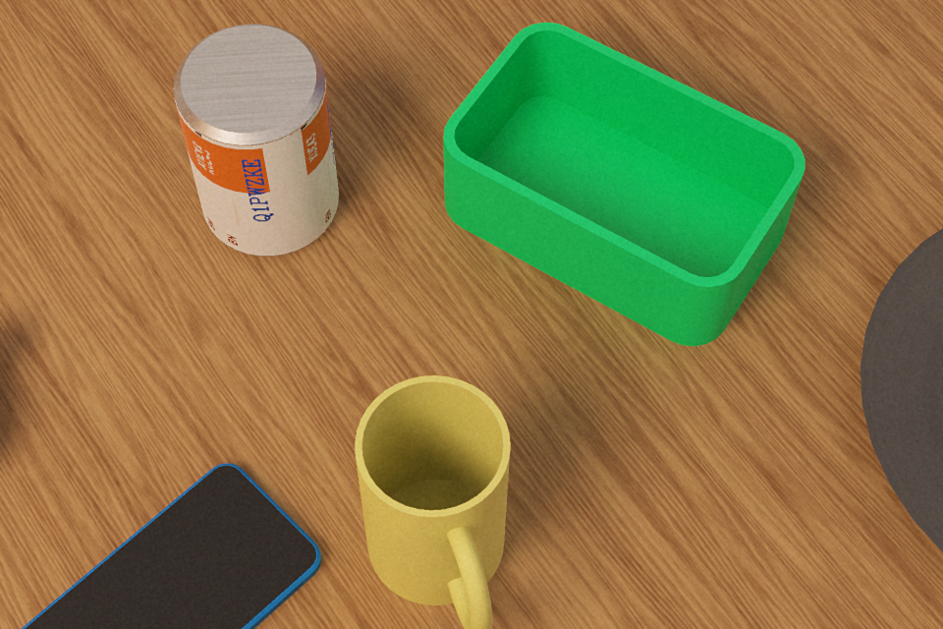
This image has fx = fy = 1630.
(1) how far apart the mug near (x=435, y=469) and the can near (x=258, y=138)
Solution: The estimated distance from the can near (x=258, y=138) to the mug near (x=435, y=469) is 0.181 meters.
(2) is the can near (x=258, y=138) closer than 1.8 meters to the camera
Answer yes or no.
Solution: yes
(3) The bin near (x=620, y=179) closer than 0.4 meters to the lens? Answer yes or no.
Solution: no
